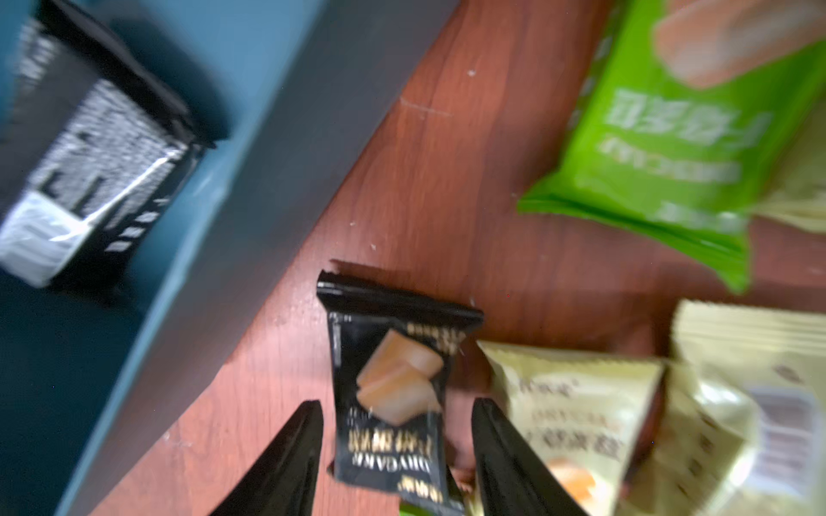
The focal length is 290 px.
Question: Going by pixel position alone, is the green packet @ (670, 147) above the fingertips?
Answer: Yes.

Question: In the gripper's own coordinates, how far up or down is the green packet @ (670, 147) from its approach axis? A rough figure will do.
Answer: Up by 79 mm.

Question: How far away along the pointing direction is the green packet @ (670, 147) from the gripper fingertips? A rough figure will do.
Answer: Approx. 7 mm.

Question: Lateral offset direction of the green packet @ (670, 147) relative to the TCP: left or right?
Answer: Right.

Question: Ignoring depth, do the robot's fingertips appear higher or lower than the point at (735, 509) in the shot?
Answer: Higher.

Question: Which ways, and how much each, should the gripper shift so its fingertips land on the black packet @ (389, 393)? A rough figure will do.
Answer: Left by 5 mm, up by 10 mm, forward by 2 mm.

